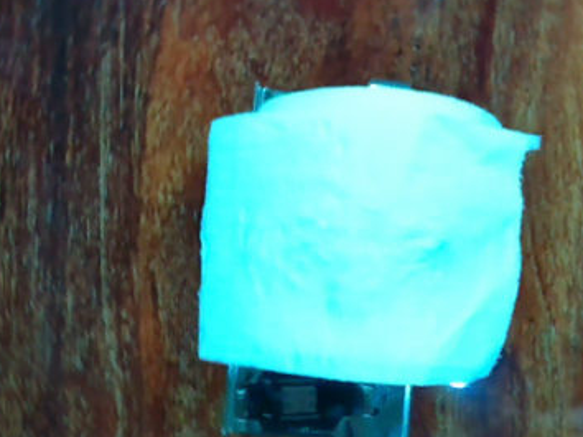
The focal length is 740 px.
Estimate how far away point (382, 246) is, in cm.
28.7
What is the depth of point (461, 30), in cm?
41.5
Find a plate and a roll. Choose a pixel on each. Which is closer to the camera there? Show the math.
Plate: at (261, 411), depth ≈ 38.9 cm
Roll: at (359, 234), depth ≈ 28.8 cm
Depths: 28.8 < 38.9
Closer to the camera: roll
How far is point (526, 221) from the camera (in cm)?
41.7
